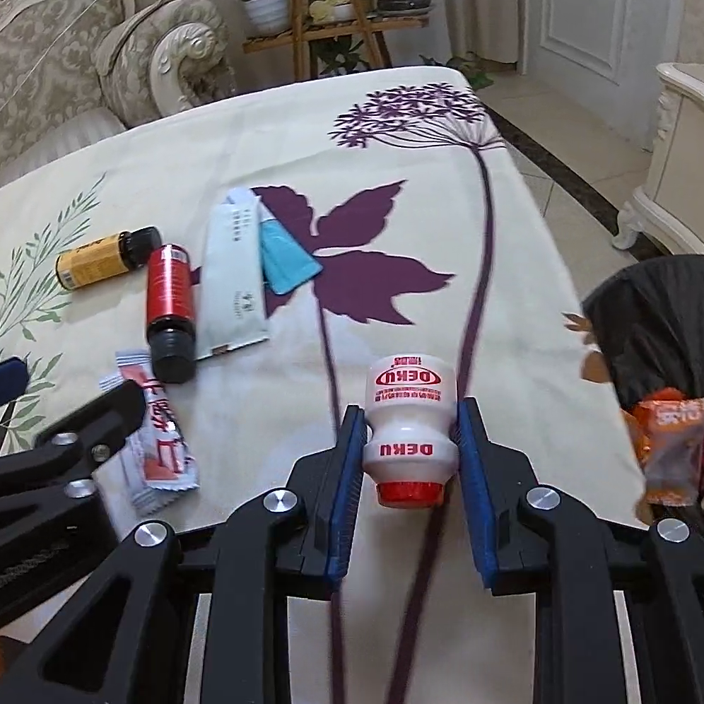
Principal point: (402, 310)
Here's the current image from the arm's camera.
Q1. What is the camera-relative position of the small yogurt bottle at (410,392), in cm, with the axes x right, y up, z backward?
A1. (0.0, -2.1, -10.9)

